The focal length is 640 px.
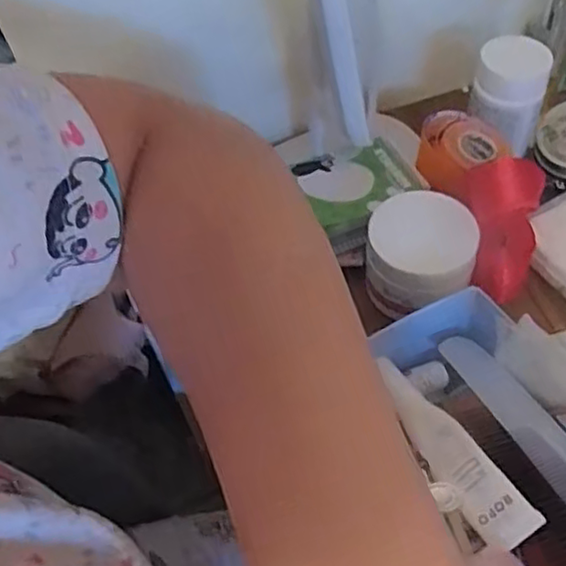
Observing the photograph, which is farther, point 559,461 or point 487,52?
point 487,52

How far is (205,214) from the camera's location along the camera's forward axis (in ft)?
0.77

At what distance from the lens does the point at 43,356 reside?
64.8 cm

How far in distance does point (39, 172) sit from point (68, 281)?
0.139 feet

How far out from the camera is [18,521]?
238 mm

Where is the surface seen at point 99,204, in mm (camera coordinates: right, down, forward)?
(-63, -27, 230)

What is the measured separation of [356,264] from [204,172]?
0.787 ft

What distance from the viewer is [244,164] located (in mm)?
234

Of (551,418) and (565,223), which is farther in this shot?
(565,223)

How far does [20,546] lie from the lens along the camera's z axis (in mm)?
245

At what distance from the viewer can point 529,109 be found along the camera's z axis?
18.21 inches

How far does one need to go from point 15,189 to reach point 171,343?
0.227ft

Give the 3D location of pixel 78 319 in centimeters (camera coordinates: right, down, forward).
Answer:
(-19.8, 3.7, 64.5)

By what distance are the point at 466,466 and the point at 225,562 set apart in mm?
321

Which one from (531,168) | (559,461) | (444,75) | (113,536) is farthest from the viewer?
(444,75)

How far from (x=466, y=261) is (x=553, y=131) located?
6.96 inches

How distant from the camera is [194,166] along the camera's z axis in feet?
0.78

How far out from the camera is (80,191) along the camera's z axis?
22.6cm

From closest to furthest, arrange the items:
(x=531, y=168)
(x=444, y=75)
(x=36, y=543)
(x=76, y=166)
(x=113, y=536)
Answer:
1. (x=76, y=166)
2. (x=36, y=543)
3. (x=113, y=536)
4. (x=531, y=168)
5. (x=444, y=75)

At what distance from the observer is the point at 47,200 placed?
22.2 centimetres

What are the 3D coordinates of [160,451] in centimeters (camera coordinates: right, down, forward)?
(-18.8, 26.1, 100.0)

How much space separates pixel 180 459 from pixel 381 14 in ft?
2.60

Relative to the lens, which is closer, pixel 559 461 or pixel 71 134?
pixel 71 134
